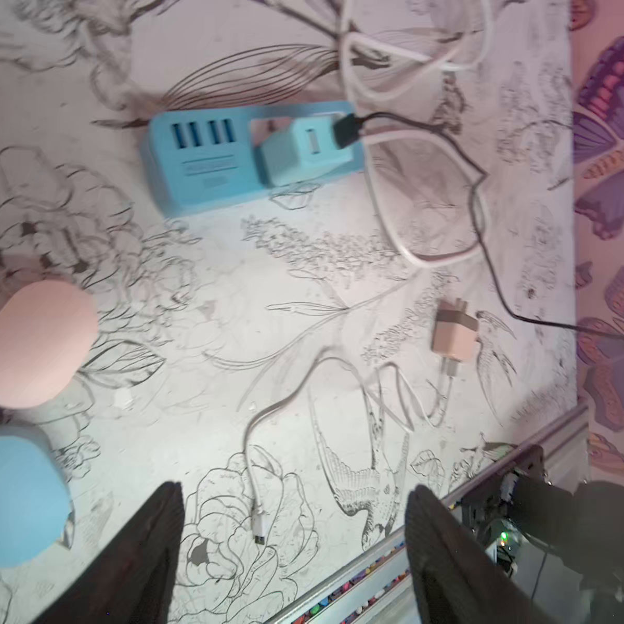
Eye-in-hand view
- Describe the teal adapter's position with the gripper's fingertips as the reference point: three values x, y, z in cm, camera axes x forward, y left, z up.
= [9.2, -0.5, 12.7]
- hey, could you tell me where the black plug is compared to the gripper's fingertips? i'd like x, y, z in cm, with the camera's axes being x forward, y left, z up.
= [9.4, -2.7, 14.0]
